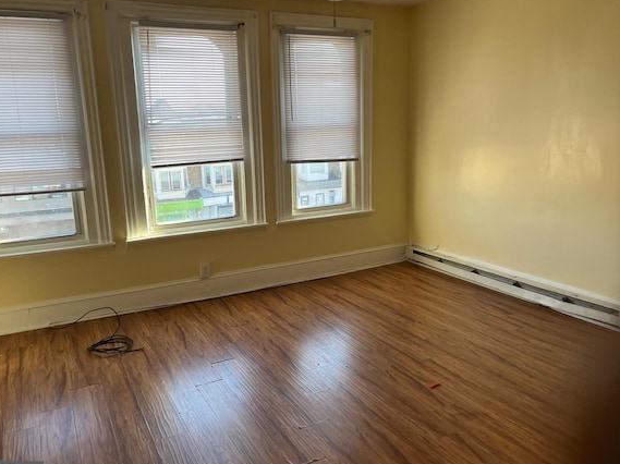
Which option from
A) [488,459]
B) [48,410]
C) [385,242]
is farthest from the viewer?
[385,242]

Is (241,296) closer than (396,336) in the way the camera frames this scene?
No

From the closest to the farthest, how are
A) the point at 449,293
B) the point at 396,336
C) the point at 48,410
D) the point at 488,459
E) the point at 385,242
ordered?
the point at 488,459 < the point at 48,410 < the point at 396,336 < the point at 449,293 < the point at 385,242

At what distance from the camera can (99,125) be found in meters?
3.45

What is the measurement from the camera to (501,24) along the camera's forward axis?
12.0ft

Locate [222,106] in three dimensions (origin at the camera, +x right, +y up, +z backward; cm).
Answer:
(-69, 100, -384)

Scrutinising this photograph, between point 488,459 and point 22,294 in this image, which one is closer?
point 488,459

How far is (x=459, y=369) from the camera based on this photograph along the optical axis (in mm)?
2778

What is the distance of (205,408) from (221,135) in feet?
7.17

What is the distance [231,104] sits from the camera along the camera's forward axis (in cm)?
387

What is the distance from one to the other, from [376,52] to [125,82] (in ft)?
7.26

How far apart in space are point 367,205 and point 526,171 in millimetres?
1496

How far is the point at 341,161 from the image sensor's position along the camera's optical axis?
441 centimetres

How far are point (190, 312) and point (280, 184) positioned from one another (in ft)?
4.26

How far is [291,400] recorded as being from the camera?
2523 mm

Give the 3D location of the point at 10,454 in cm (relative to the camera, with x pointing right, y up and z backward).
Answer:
(-132, -98, -214)

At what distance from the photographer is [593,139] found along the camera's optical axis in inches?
124

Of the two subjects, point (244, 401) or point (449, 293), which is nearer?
point (244, 401)

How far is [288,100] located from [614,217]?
2543mm

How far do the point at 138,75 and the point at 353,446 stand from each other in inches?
114

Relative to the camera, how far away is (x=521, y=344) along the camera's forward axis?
3.04 metres

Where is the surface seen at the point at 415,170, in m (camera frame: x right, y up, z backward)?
(1.03, 0.60, -4.74)

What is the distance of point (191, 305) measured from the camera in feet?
12.8
